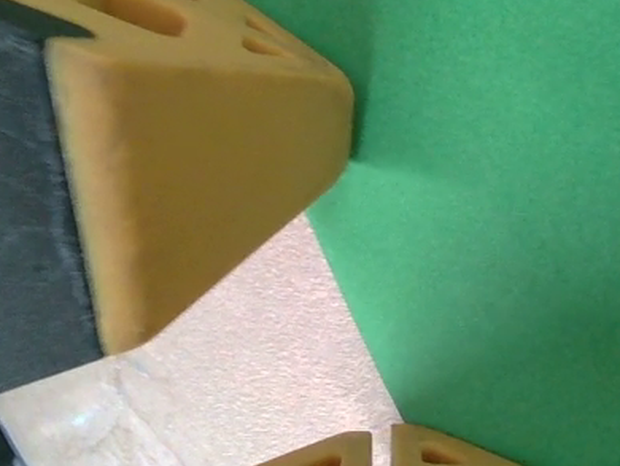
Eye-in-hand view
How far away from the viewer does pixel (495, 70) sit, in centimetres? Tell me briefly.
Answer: 6.7 centimeters.
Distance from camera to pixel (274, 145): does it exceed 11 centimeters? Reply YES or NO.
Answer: NO
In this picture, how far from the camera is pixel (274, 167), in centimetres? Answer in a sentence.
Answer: It's about 7.5 centimeters away.
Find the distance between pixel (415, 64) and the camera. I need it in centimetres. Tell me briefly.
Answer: Close to 7.5 centimeters.
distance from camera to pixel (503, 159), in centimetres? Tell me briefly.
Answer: 6.9 centimeters, roughly.
